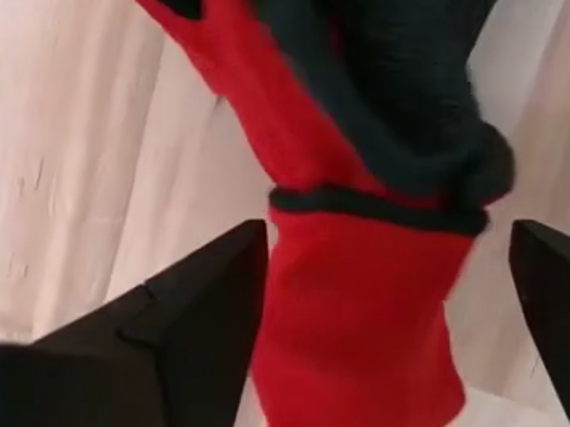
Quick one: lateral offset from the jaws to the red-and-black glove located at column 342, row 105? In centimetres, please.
left: 1.1 centimetres
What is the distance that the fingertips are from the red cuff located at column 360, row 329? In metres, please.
0.020 metres
